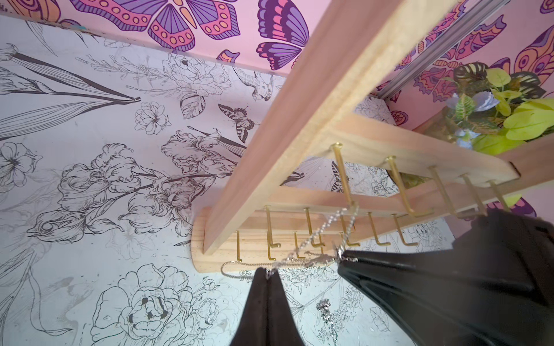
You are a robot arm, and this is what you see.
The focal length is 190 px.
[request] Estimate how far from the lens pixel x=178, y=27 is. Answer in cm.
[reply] 39.8 centimeters.
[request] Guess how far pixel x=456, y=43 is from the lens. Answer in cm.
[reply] 56.0 centimeters.
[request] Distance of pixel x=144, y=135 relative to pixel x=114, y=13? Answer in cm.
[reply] 23.0 centimeters.
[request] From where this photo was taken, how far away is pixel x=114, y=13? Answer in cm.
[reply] 35.3 centimeters.
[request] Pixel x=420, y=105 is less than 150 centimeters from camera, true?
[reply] Yes.
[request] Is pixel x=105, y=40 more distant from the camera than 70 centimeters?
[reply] No.
